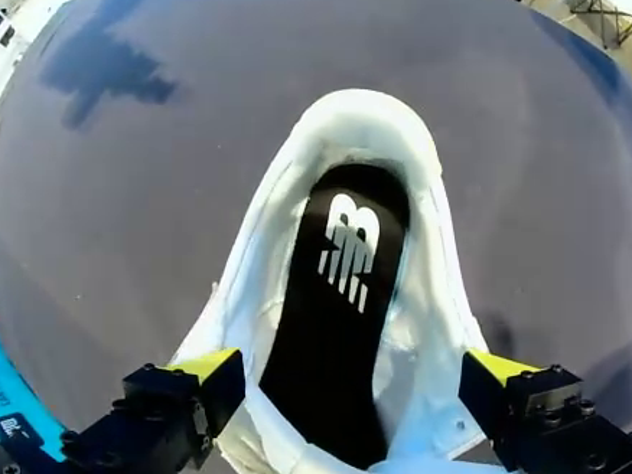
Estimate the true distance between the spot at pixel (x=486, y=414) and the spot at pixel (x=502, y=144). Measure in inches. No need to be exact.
~8 inches

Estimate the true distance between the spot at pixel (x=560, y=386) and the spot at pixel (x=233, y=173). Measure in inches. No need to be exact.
~9 inches

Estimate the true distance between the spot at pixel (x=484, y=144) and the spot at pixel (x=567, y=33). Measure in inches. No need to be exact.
~10 inches

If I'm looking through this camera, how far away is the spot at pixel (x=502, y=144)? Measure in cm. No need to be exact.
~20 centimeters

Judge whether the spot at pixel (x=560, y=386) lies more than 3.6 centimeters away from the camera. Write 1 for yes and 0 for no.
1

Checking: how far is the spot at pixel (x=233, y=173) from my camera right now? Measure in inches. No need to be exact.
~9 inches

